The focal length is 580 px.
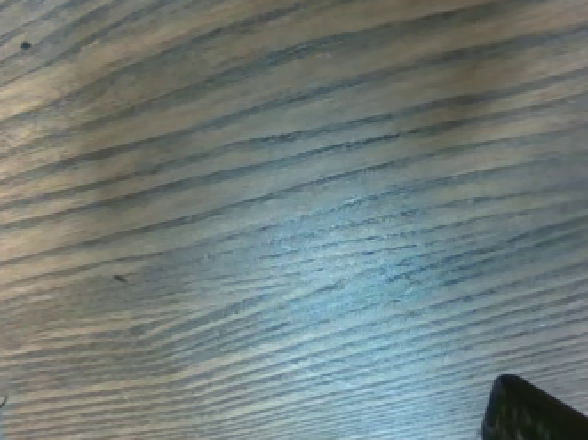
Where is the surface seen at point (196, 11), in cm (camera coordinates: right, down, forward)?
(-1.9, -4.1, 11.1)

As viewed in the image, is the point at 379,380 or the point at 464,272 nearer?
the point at 464,272

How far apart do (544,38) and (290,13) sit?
48mm

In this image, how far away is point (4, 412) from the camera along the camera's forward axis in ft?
0.596

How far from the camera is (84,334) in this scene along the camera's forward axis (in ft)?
0.526

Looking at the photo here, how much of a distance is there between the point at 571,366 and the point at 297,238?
0.081 metres

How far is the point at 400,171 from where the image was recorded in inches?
5.05

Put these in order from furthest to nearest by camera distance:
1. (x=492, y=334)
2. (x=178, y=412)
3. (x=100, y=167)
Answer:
(x=178, y=412) > (x=492, y=334) > (x=100, y=167)

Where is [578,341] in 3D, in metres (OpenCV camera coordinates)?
(0.071, 0.030, 0.153)

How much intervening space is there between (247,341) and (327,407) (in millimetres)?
33

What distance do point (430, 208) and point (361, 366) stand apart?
0.053 meters

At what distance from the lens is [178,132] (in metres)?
0.125

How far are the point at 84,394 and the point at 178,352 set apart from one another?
0.038 m

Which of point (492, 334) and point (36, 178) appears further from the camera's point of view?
point (492, 334)

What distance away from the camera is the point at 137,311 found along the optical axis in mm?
155

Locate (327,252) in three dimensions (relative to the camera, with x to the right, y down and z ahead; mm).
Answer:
(8, 8, 141)

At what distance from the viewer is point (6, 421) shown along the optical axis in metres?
0.184

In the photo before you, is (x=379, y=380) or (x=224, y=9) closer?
(x=224, y=9)

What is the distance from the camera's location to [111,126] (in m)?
0.125

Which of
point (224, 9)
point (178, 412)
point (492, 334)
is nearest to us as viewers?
point (224, 9)

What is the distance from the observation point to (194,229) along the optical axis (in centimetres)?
13.9

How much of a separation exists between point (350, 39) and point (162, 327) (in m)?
0.092

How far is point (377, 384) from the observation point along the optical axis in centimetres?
16.5
